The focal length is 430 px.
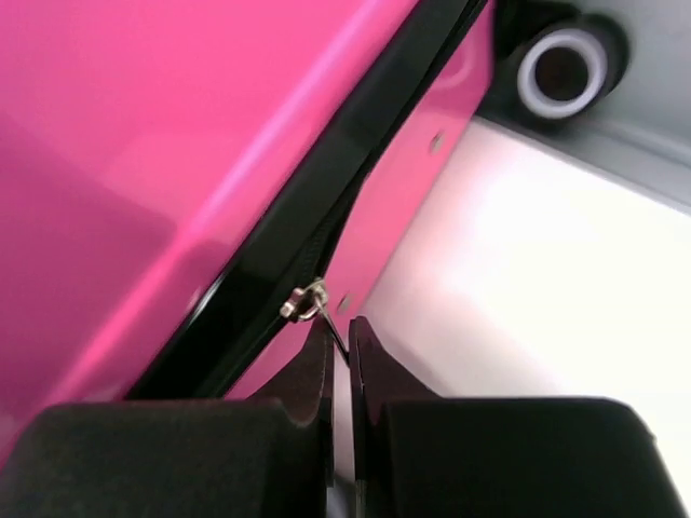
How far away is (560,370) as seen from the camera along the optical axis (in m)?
0.209

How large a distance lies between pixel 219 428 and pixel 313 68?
10.9cm

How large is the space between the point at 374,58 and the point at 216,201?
0.066m

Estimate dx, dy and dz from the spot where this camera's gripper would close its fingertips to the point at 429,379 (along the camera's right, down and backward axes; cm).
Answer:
(4.4, 4.0, -7.5)

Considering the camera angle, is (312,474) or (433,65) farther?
(433,65)

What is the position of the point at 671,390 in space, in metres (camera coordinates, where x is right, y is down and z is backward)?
(0.148, 0.059, -0.194)

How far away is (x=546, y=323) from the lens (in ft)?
0.724

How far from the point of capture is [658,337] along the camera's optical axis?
0.673ft

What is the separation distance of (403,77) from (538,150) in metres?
0.169

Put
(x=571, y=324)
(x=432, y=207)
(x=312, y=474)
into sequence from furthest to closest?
(x=432, y=207), (x=571, y=324), (x=312, y=474)

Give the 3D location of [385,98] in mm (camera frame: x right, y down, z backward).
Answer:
(11, -52, -133)

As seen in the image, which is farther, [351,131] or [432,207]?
[432,207]

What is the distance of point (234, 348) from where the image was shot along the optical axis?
0.380 feet

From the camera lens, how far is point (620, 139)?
0.267 m

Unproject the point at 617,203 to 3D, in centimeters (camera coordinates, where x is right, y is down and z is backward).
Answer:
(15.2, -3.4, -24.1)

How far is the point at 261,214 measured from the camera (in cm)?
11.7

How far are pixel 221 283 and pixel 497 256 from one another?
0.178m

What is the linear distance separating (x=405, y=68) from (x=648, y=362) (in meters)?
0.179

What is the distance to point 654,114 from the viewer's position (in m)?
0.257

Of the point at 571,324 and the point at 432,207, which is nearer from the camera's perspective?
the point at 571,324

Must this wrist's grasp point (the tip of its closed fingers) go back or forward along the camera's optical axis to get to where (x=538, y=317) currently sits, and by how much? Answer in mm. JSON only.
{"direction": "forward", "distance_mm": 74}

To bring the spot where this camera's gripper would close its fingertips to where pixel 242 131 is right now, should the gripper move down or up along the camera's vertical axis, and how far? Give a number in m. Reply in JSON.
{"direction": "up", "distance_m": 0.056}

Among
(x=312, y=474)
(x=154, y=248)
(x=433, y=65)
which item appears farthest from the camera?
(x=433, y=65)

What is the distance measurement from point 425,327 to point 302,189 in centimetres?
14.1

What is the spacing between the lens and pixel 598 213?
24.1cm

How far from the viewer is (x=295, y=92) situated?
0.380 feet

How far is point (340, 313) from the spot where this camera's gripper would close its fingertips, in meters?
0.062
